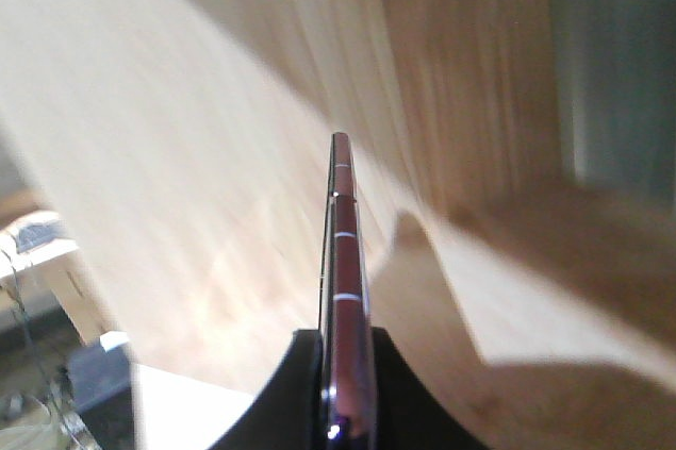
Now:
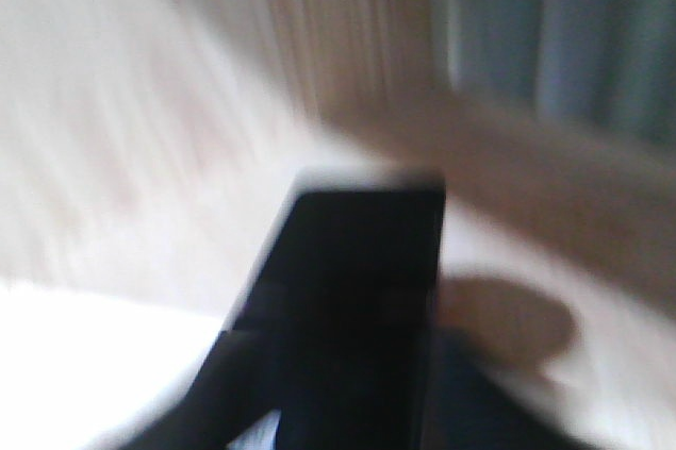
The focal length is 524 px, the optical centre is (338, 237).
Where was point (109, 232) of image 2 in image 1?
[258, 325]
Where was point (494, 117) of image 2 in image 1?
[631, 215]
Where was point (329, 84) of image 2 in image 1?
[458, 187]
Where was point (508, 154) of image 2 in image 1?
[651, 255]
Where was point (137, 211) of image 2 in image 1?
[283, 306]
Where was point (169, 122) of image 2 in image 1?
[316, 228]
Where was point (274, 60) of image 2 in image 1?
[408, 169]
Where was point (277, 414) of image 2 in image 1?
out of view
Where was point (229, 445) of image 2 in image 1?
on the gripper
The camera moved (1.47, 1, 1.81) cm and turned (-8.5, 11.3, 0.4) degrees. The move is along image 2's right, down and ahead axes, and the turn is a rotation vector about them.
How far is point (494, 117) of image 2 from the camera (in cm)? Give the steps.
Match in image 1: (631, 215)
Lens distortion: small
Without the rotation = (631, 215) rotated by (8.5, -11.3, -0.4) degrees = (510, 139)
Disparity in y = 139 - 117 = 22 px
Pixels from centre = 139 - 237 = -98 px
Depth = (focal length * move down - pixels from centre * move ahead) / disparity = (524 * 1 - (-98) * 1.81) / 22 = (524 - (-177.38)) / 22 = 701.38 / 22 = 31.9 cm
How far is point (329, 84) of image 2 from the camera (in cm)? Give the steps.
Match in image 1: (458, 187)
Lens distortion: small
Without the rotation = (458, 187) rotated by (8.5, -11.3, -0.4) degrees = (353, 108)
Disparity in x = 353 - 329 = 24 px
Pixels from centre = 353 - 338 = 15 px
Depth = (focal length * move right - pixels from centre * move ahead) / disparity = (524 * 1.47 - 15 * 1.81) / 24 = (770.28 - 27.15) / 24 = 743.13 / 24 = 31.0 cm
